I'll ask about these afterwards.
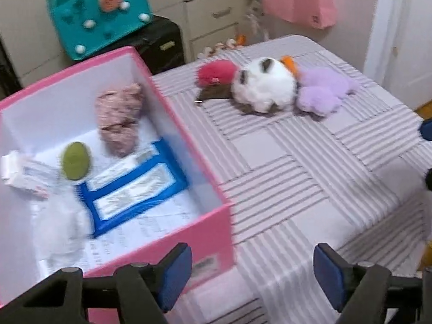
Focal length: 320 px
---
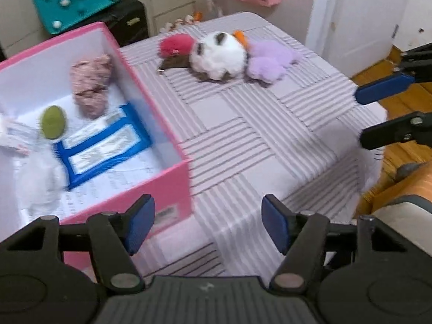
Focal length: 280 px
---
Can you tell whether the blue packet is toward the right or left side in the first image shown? left
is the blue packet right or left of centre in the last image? left
